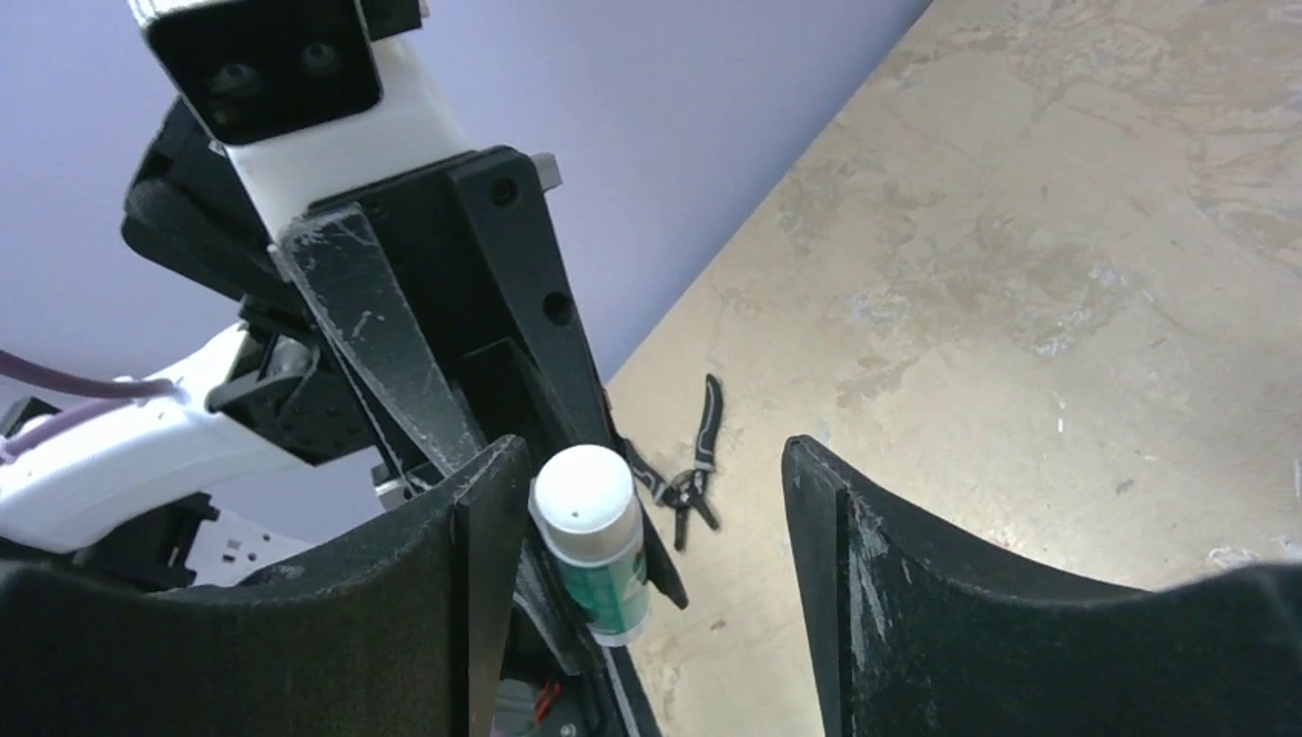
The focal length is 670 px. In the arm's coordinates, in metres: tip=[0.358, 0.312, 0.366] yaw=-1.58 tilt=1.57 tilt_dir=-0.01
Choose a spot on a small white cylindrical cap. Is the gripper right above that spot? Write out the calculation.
Small white cylindrical cap: pixel (585, 498)
Where the gripper would land: (654, 495)
Offset right in the picture ≈ -0.001 m
Offset up in the picture ≈ -0.010 m
Picture right, in the arm's axes = (cos(yaw), sin(yaw)) = (cos(-1.58), sin(-1.58)) = (-0.009, -1.000)
Picture up, in the arm's axes = (-sin(yaw), cos(yaw)) = (1.000, -0.009)
Move = offset right × picture right + offset up × picture up = -0.001 × (-0.009, -1.000) + (-0.010) × (1.000, -0.009) = (-0.010, 0.001) m
Target = tip + move = (0.358, 0.312) + (-0.010, 0.001) = (0.348, 0.313) m
Length of the move = √((-0.010)² + 0.001²) = 0.010 m
Lined up (within 0.02 m)? 0.010 < 0.02, so yes
